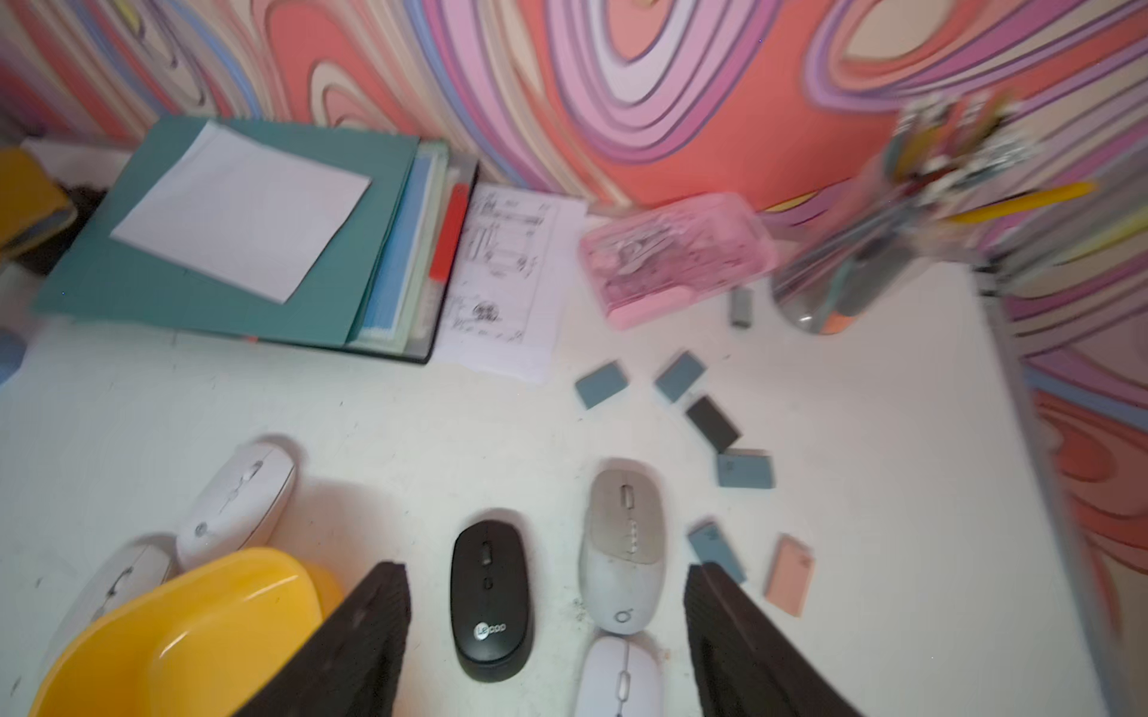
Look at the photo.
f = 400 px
Seen from the camera, the pink case at (675,255) lies at a depth of 428 mm.
Seen from the camera, the black mouse at (492,621) lies at a depth of 290 mm.
Seen from the camera, the white mouse at (623,544) lies at a depth of 307 mm.
The actual distance between the white mouse at (623,544) and the black mouse at (492,621) is close to 109 mm.
The width across the pink case at (675,255) works out to 109 mm.
The breadth of the black mouse at (492,621) is about 58 mm.
